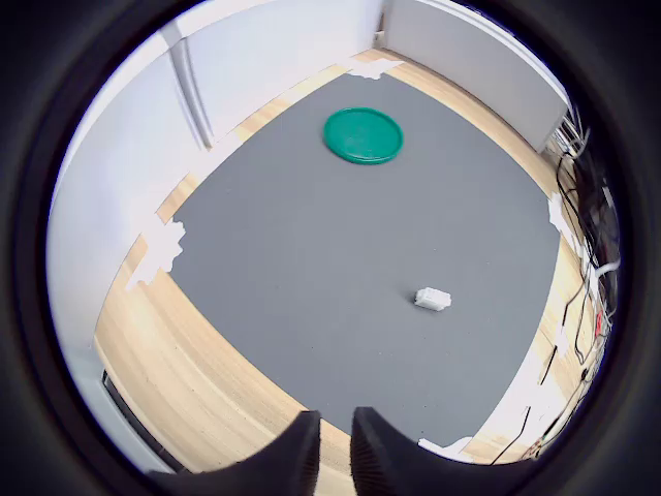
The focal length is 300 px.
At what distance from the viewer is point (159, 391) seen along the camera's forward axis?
0.20 meters

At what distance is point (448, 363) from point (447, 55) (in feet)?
1.43

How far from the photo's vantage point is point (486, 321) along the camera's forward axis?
23.5 centimetres

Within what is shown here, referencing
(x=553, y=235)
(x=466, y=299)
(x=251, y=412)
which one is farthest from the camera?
(x=553, y=235)

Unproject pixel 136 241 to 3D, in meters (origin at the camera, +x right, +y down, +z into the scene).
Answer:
(-0.221, -0.017, 0.248)

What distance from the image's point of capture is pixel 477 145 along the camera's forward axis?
0.993 ft

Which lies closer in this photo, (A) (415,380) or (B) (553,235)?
(A) (415,380)

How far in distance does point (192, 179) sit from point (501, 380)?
0.39 m

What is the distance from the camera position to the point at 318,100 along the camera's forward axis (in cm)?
31.0

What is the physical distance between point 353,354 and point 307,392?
1.98 inches

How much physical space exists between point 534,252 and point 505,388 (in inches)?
6.41

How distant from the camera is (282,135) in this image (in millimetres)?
290

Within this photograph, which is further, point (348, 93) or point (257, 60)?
point (348, 93)

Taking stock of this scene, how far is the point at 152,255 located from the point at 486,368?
0.36 metres

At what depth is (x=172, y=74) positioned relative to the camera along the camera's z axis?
143 mm

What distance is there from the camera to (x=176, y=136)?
0.21 metres

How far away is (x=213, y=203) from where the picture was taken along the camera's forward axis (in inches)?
10.33

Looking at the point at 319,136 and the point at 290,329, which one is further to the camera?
the point at 319,136

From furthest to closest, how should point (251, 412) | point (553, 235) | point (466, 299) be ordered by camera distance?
point (553, 235) → point (466, 299) → point (251, 412)

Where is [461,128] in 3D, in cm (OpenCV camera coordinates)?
(16.8, -16.9, 31.0)

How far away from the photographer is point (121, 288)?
23.1 centimetres

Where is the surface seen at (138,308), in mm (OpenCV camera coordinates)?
(-204, 55, 226)

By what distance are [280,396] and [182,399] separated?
0.344 ft
